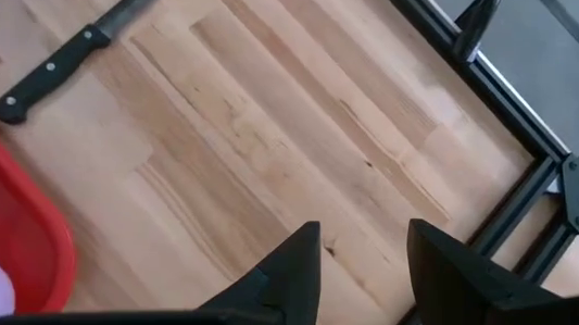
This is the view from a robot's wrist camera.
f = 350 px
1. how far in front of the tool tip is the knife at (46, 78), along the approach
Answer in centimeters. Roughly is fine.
About 20 cm, forward only.
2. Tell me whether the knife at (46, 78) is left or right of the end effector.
Left.
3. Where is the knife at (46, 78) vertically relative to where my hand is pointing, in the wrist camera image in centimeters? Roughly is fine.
That's 3 cm up, gripper frame.
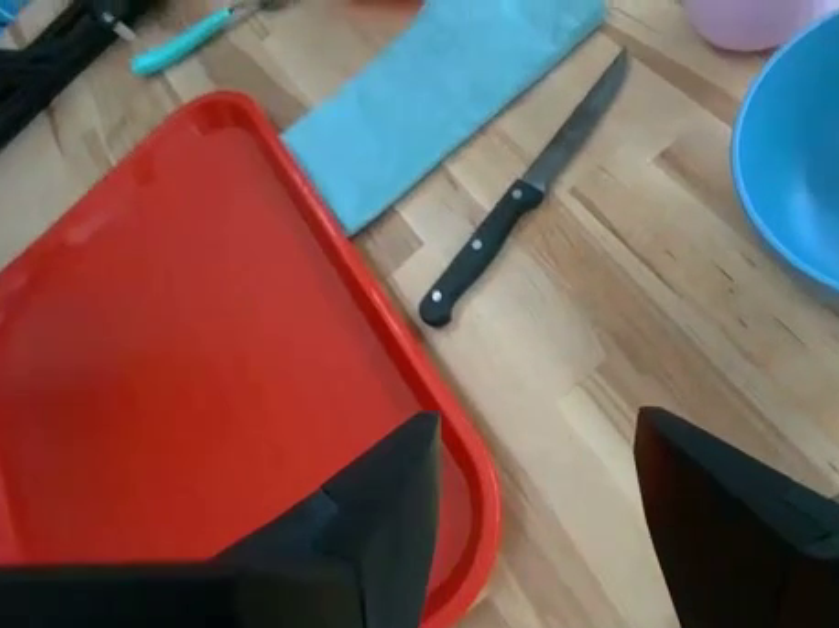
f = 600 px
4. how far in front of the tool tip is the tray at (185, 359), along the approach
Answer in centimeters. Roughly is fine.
About 29 cm, forward only.
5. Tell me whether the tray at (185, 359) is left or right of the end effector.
Left.
